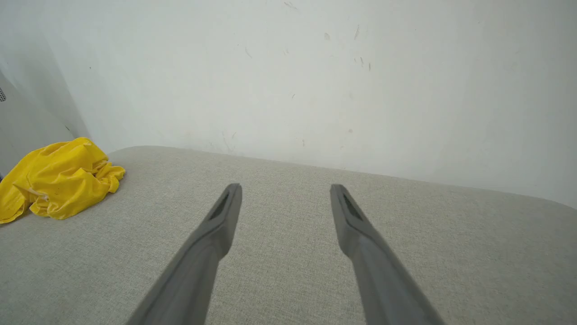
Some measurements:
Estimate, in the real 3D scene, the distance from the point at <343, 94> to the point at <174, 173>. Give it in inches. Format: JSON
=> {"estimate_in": 16.0}
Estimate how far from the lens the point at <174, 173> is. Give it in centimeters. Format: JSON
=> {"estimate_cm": 44.7}
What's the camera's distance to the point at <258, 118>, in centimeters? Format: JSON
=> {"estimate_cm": 63.1}
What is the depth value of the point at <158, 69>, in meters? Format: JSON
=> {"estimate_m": 0.672}
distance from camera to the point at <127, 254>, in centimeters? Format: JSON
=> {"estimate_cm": 26.8}
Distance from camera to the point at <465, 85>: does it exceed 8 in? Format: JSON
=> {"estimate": true}
